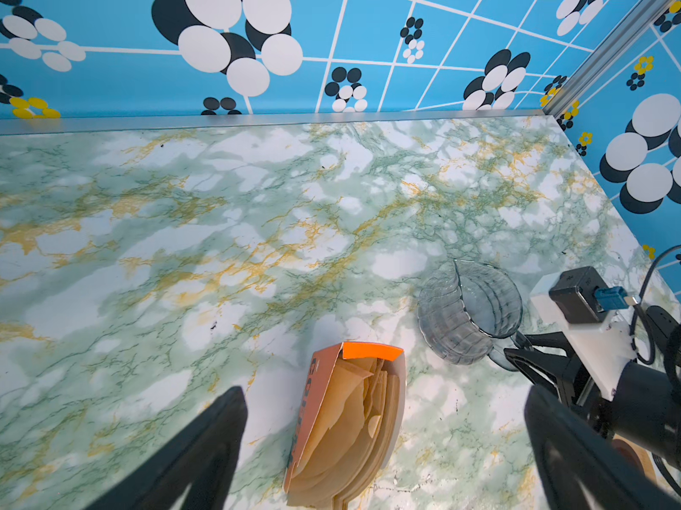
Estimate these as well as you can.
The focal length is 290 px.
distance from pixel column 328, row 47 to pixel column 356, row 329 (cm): 36.8
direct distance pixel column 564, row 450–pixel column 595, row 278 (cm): 18.3
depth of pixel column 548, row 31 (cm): 46.1
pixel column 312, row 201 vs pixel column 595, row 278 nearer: pixel column 595, row 278
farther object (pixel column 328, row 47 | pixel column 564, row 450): pixel column 328, row 47
